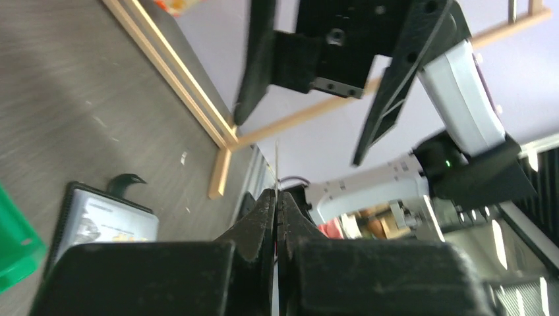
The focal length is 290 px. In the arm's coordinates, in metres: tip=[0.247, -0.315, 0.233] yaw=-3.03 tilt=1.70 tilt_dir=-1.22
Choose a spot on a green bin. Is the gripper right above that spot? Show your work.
Green bin: at (22, 246)
Going straight down, the gripper lands at: (15, 301)
Gap right in the picture ≈ -0.035 m (measured in the arm's xy plane; from this camera angle, the point appears right of the landing spot)
Gap up in the picture ≈ 0.006 m
Picture right, in the arm's axes = (cos(yaw), sin(yaw)) = (cos(-3.03), sin(-3.03)) = (-0.994, -0.111)
Picture up, in the arm's axes = (-sin(yaw), cos(yaw)) = (0.111, -0.994)
Move = gap right · picture right + gap up · picture up = -0.035 · (-0.994, -0.111) + 0.006 · (0.111, -0.994) = (0.035, -0.002) m
Goal = tip + move = (0.247, -0.315) + (0.035, -0.002) = (0.282, -0.317) m
Distance to move = √(0.035² + (-0.002)²) = 0.035 m
Lined up (within 0.02 m)? 0.035 ≥ 0.02, so no
